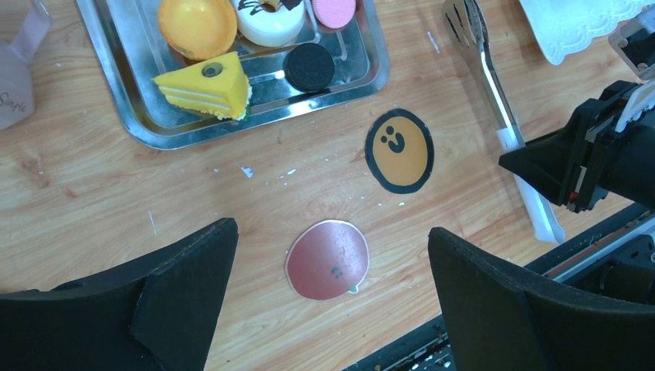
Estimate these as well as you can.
Going straight from the red coaster at pixel <328, 259> to the smiley coaster at pixel <399, 150> covers 13.9 centimetres.
Looking through the camera, the smiley coaster at pixel <399, 150> is about 36.3 centimetres away.
Comparing the red coaster at pixel <328, 259> with pixel <619, 277>, the object at greater depth is pixel <619, 277>.
From pixel <619, 277> to pixel <483, 62> it is 33.2 centimetres.
In camera coordinates, pixel <443, 256> has a depth of 12.7 centimetres.
